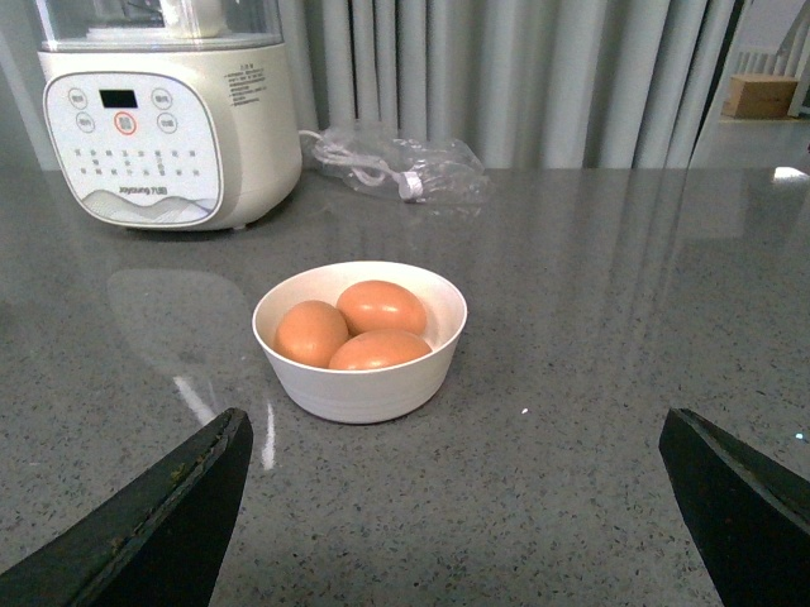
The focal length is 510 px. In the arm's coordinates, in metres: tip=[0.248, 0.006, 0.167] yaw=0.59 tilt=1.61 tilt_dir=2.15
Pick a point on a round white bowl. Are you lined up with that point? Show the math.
Round white bowl: pixel (362, 381)
Where the gripper would land if lowered vertically: below the image
Offset right in the image: about -0.030 m
Offset up in the image: about 0.115 m
Image right, in the arm's axes = (cos(yaw), sin(yaw)) = (cos(0.59), sin(0.59)) = (0.831, 0.556)
Image up, in the arm's axes = (-sin(yaw), cos(yaw)) = (-0.556, 0.831)
Move = offset right * image right + offset up * image up = -0.030 * (0.831, 0.556) + 0.115 * (-0.556, 0.831) = (-0.089, 0.079) m
Target = tip + move = (0.248, 0.006) + (-0.089, 0.079) = (0.159, 0.085) m
Distance to move = sqrt((-0.089)^2 + 0.079^2) = 0.119 m
Lined up (within 0.02 m)? 0.119 >= 0.02, so no
